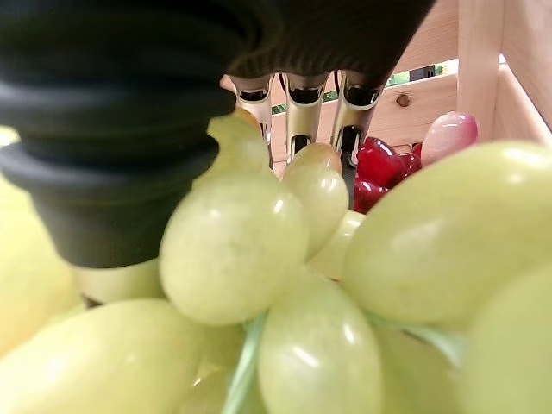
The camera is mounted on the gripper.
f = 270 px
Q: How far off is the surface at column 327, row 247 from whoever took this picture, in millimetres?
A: 95 mm
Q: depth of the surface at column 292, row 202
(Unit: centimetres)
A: 6.3 cm
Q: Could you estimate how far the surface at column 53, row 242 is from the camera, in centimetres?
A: 6.3 cm
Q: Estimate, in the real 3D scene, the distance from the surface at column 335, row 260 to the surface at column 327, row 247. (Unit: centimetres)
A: 0.5 cm
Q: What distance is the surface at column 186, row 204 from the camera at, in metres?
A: 0.061 m
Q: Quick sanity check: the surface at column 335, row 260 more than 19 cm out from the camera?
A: no
